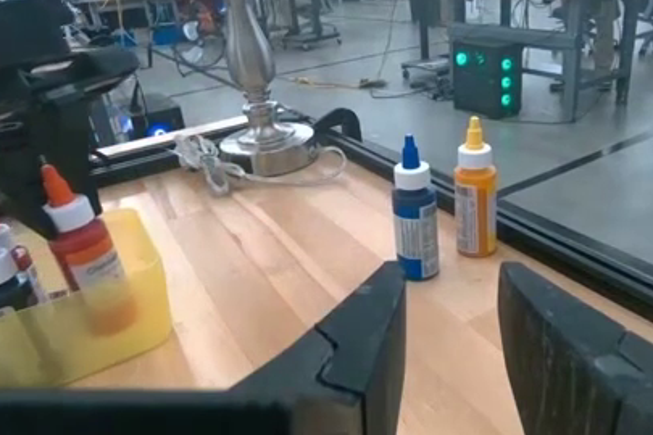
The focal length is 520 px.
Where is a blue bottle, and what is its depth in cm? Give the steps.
Position in the image: (415, 198)
Endpoints: (411, 135), (418, 279)
Size in the image = √((418 − 411)² + (279 − 135)²) = 144 px
Real size ≈ 11.8 cm
Distance = focal length × real size / size in the image = 520 × 11.8 / 144 = 42.6 cm
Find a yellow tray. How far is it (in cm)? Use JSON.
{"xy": [37, 348], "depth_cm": 32.5}
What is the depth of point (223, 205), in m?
0.60
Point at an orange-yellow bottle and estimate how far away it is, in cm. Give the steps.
Position in the image: (474, 171)
Endpoints: (475, 116), (475, 256)
Size in the image = 256 − 116 = 140 px
Real size ≈ 12.2 cm
Distance = focal length × real size / size in the image = 520 × 12.2 / 140 = 45.3 cm
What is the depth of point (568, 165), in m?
3.19
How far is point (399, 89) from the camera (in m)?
4.91
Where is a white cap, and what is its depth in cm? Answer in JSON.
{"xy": [70, 215], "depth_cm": 32.5}
